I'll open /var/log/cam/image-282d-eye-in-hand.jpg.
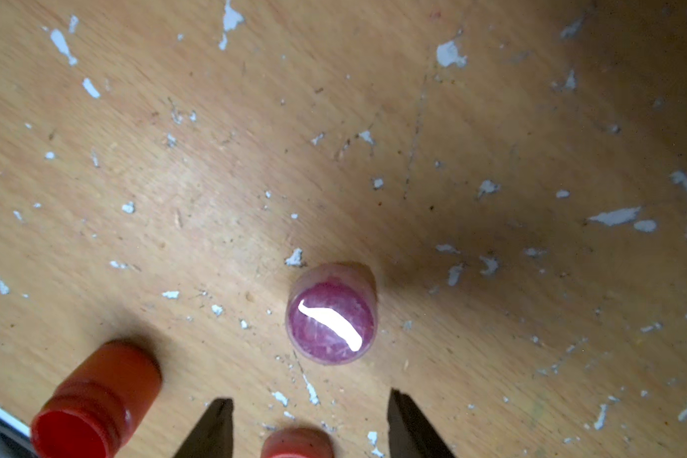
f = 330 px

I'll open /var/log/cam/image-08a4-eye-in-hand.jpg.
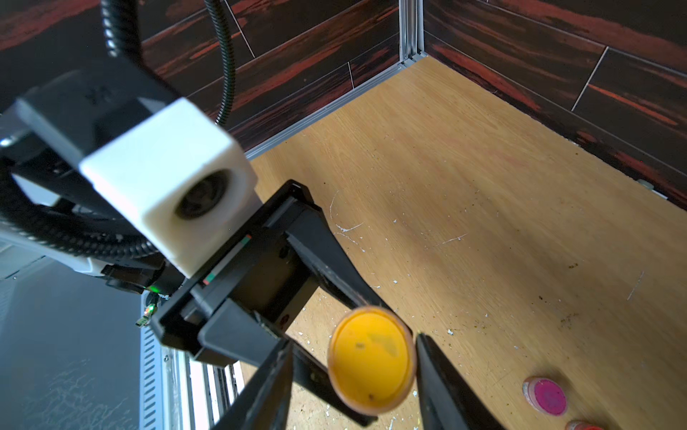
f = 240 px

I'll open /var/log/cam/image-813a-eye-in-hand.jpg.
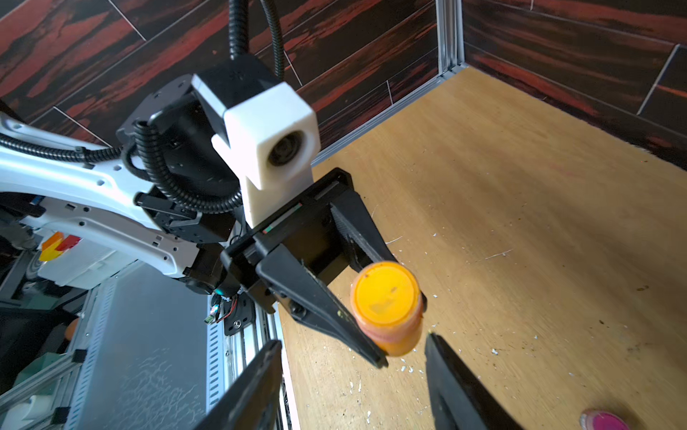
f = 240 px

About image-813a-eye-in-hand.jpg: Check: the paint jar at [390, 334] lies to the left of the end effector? No.
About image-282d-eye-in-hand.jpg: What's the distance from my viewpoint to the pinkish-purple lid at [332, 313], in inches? Roughly 4.4 inches.
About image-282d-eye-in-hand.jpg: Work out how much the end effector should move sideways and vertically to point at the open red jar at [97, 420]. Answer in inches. Left by 2.9 inches / down by 0.9 inches.
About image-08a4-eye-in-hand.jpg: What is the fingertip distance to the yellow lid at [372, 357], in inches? Roughly 0.4 inches.
